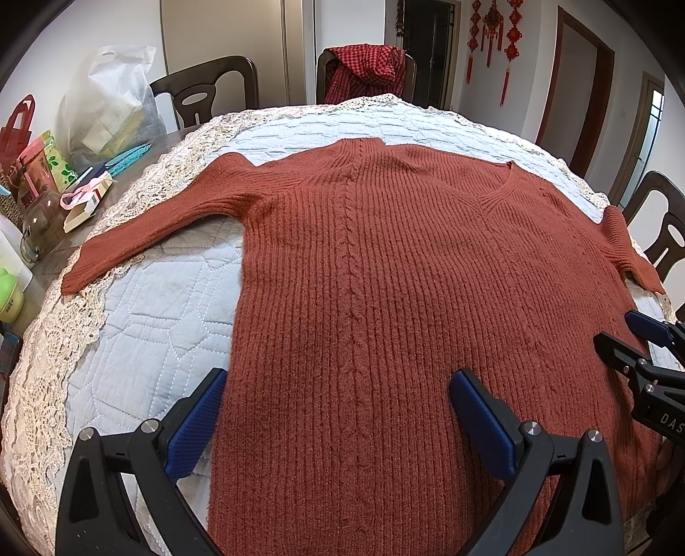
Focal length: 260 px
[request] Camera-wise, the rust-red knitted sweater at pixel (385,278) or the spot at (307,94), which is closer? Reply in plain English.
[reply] The rust-red knitted sweater at pixel (385,278), I think.
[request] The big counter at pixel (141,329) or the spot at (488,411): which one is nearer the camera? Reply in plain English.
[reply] Closer: the spot at (488,411)
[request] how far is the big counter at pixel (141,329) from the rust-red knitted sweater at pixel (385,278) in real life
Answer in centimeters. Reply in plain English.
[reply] Estimated: 14.3 centimetres.
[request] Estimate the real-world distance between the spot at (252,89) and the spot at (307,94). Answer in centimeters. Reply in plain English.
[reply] Looks like 38.7 centimetres.
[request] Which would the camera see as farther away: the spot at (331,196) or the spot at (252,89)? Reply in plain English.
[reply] My answer is the spot at (252,89).
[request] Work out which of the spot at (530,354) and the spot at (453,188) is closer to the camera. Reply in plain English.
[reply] The spot at (530,354) is closer.
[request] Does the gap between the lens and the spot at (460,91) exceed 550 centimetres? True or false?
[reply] false
